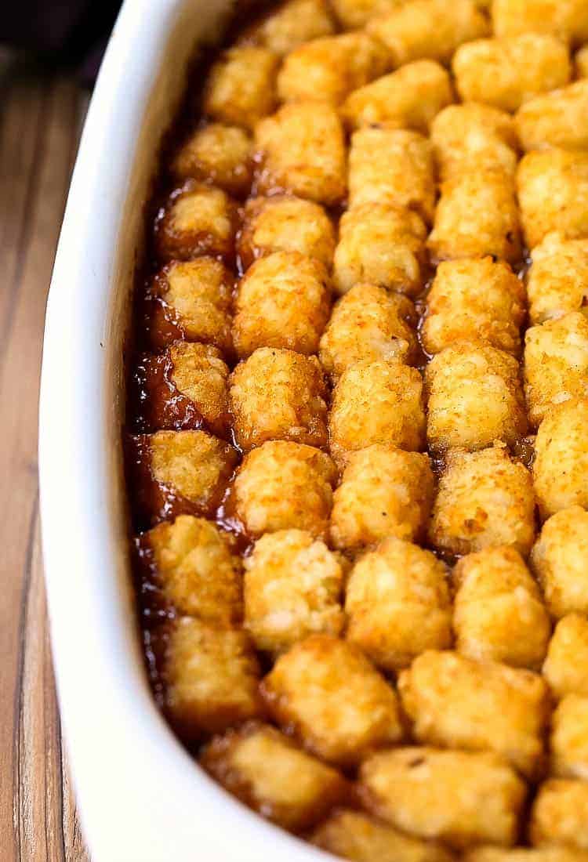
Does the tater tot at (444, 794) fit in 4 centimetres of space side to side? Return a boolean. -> true
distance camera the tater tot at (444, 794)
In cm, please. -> Around 32.4 centimetres.
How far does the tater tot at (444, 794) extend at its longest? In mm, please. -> I'd say 31 millimetres.
